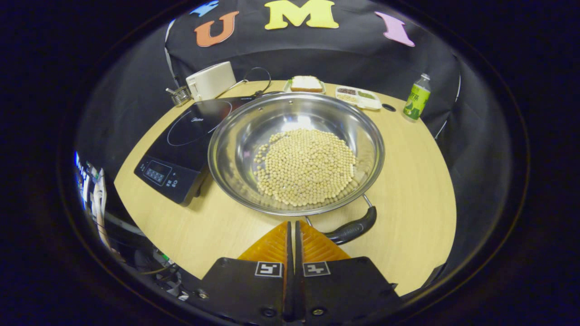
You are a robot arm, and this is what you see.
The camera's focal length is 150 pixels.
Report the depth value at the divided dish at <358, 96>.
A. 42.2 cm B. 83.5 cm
A. 42.2 cm
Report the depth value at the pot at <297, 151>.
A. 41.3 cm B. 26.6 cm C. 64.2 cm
B. 26.6 cm
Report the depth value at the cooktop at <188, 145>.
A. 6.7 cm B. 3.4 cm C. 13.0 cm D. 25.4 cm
D. 25.4 cm
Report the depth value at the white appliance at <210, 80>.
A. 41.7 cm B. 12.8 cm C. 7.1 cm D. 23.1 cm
A. 41.7 cm
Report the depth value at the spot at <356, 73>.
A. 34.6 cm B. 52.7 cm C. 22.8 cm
B. 52.7 cm
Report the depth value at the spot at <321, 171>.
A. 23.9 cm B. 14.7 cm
A. 23.9 cm
